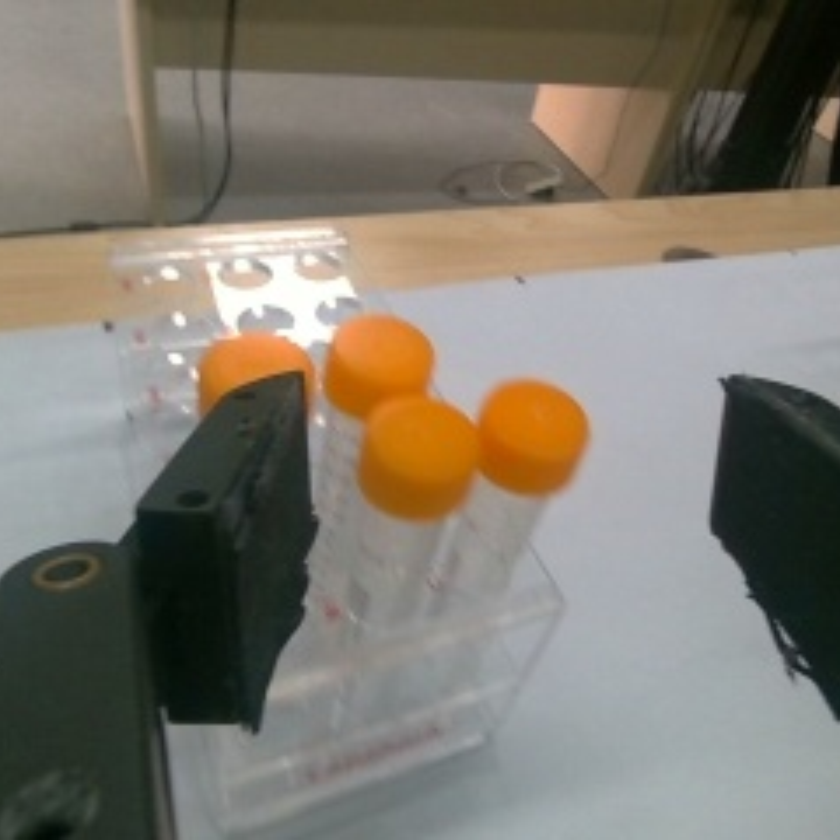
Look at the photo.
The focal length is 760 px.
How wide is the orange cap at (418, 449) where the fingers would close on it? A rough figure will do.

2 centimeters.

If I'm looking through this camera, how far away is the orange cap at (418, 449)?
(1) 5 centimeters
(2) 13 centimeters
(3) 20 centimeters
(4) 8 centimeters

2

